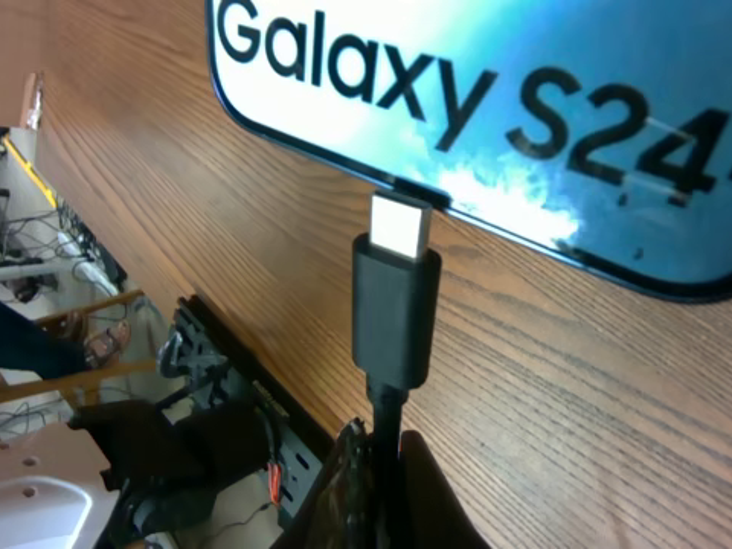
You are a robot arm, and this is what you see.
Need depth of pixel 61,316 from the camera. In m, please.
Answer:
1.880
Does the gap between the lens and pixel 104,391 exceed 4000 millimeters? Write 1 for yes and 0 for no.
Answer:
0
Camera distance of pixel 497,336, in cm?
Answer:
30.5
